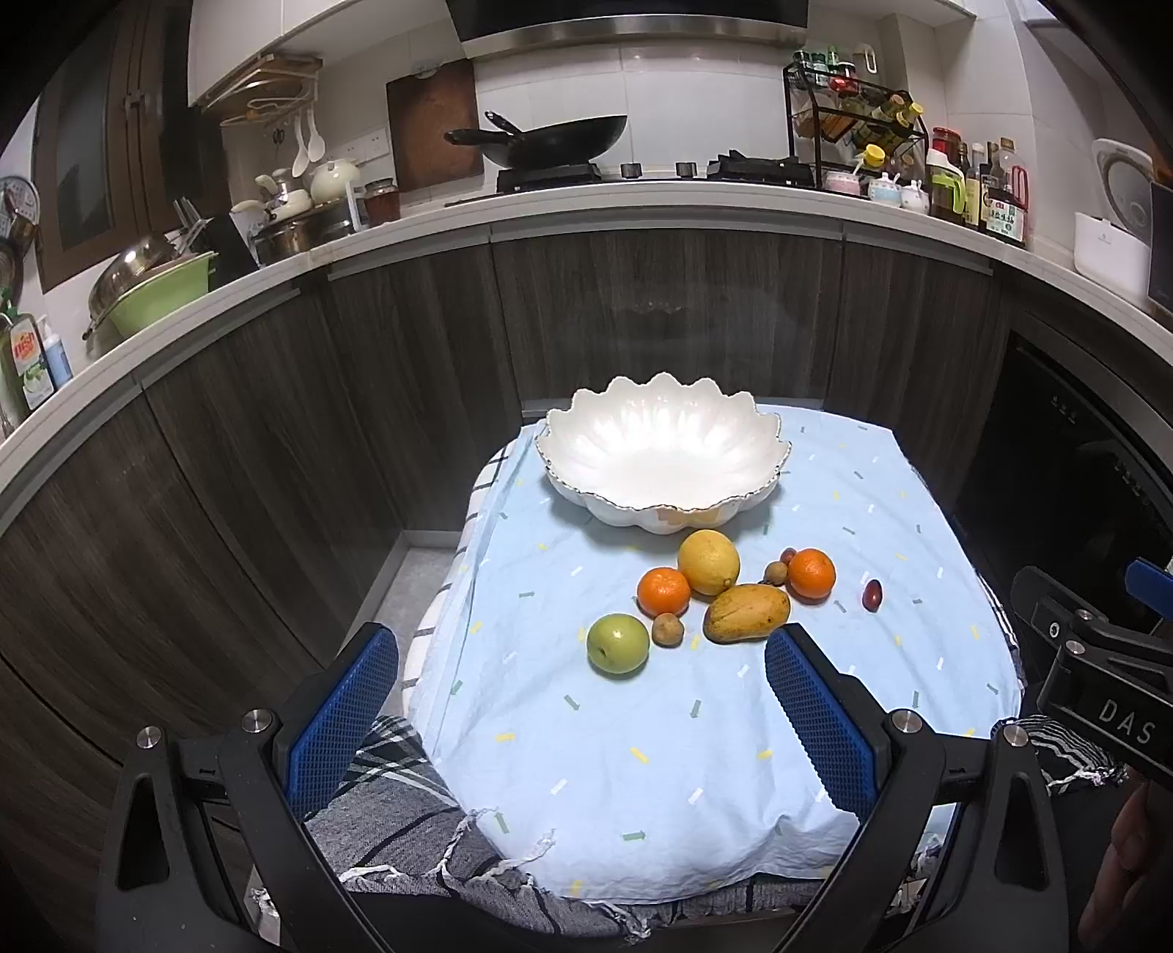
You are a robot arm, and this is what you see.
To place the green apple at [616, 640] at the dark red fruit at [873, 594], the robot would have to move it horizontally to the right in the image.
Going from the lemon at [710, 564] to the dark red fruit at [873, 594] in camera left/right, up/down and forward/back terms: 0.161 metres to the right, 0.033 metres down and 0.021 metres back.
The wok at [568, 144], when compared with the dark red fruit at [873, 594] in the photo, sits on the left.
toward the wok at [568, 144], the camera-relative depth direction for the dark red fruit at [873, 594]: farther
